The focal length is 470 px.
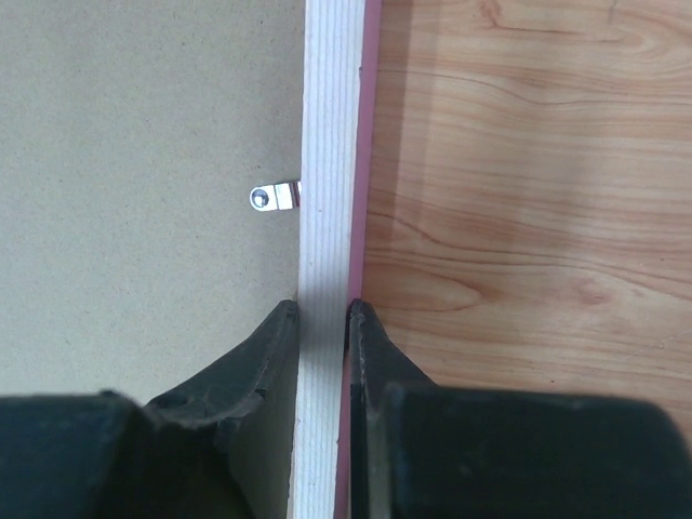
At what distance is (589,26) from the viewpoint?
117mm

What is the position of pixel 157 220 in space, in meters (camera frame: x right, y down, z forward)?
(-0.067, -0.014, 0.163)

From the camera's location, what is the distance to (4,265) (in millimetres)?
189

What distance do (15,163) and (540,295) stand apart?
0.192 m

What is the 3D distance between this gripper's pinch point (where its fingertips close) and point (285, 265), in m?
0.020

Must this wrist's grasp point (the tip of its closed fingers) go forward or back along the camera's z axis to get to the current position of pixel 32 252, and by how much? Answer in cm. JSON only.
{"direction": "forward", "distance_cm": 3.3}

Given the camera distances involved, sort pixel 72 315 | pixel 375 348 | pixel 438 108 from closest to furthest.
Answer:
pixel 375 348 → pixel 438 108 → pixel 72 315

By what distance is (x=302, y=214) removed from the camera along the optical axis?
0.137 meters

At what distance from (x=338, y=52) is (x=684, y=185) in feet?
0.322

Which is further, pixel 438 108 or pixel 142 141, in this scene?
pixel 142 141

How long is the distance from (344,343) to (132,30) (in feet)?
0.396

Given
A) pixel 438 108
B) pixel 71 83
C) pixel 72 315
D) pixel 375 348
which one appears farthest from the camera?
pixel 72 315

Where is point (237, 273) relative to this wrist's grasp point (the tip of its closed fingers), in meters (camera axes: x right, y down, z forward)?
(-0.029, -0.012, 0.013)

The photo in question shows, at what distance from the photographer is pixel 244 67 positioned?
0.460ft

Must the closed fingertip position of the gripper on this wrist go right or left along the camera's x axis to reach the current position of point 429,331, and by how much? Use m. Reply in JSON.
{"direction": "right", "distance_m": 0.036}

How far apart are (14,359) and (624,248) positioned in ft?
0.803

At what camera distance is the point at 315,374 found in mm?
150

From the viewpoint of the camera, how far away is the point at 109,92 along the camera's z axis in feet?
0.503

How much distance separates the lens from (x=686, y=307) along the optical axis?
131 mm

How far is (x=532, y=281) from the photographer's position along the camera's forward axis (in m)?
0.139

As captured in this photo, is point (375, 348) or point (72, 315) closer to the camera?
point (375, 348)

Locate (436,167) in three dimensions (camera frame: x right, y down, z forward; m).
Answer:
(0.026, -0.027, 0.137)

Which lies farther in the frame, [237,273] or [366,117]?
[237,273]

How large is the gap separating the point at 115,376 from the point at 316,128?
13.8 cm

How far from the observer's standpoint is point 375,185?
0.468ft

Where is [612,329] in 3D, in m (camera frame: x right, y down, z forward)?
(0.079, 0.021, 0.138)

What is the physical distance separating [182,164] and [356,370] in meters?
0.100
